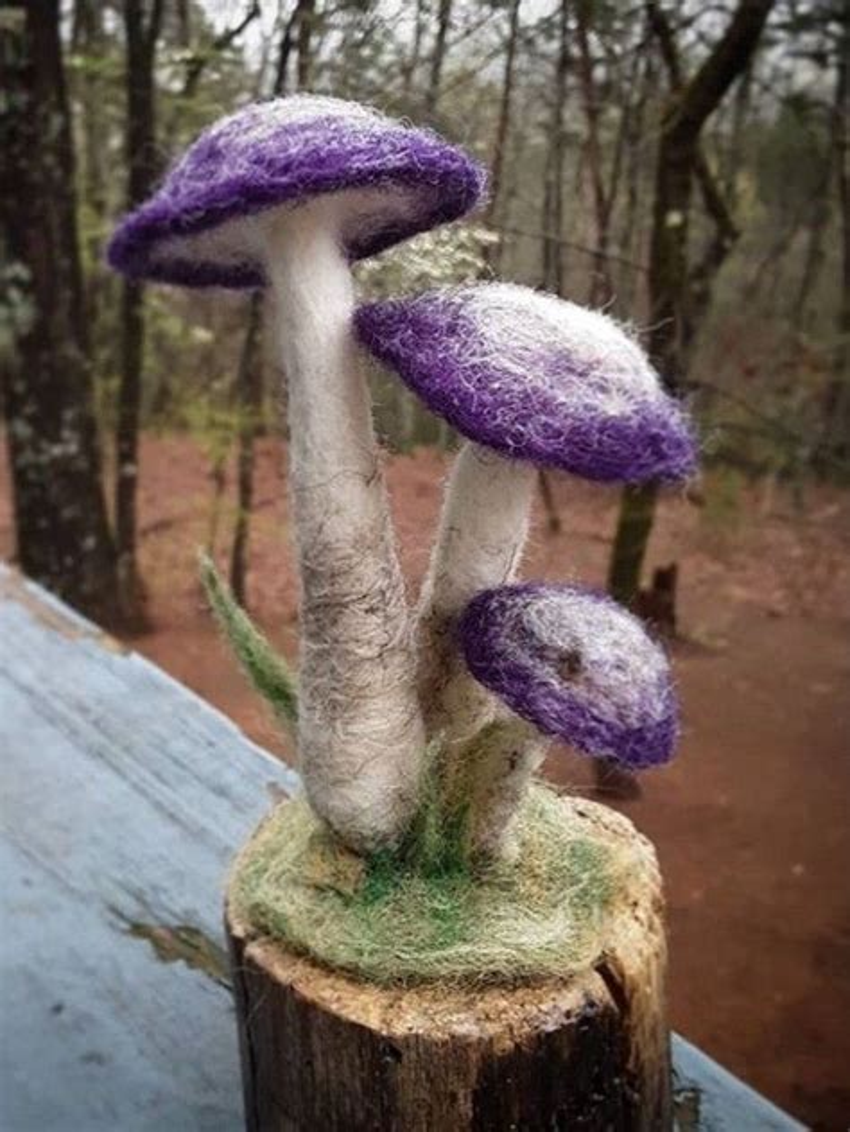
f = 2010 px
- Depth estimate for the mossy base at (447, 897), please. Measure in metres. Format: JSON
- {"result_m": 0.296}
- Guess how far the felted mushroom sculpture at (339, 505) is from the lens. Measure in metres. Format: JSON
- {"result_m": 0.279}
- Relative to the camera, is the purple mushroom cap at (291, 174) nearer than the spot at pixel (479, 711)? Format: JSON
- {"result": true}
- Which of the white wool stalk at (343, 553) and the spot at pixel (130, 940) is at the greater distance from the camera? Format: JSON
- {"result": "spot at pixel (130, 940)"}
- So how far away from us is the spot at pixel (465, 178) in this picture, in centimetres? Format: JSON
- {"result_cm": 26.7}
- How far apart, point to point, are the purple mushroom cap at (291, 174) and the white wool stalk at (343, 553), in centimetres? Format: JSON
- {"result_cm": 5.5}
